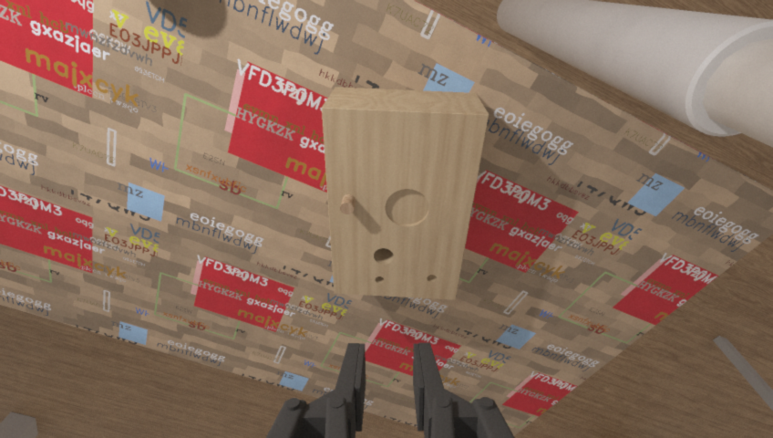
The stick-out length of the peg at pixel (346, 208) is 1.4 cm.
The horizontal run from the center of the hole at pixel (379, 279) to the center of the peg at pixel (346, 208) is 9.5 cm.
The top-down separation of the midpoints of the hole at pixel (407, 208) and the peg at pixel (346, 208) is 5.1 cm.
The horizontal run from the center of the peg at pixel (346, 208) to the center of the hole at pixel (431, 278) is 11.7 cm.
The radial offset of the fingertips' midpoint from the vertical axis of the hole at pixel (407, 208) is 2.3 cm.
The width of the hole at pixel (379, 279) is 0.9 cm.
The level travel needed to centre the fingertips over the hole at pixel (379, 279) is 10.7 cm.
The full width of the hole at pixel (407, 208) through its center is 3.9 cm.
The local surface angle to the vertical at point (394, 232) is 90 deg.
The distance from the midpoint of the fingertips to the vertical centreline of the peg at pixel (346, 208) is 4.5 cm.
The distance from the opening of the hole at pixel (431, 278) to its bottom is 0.5 cm.
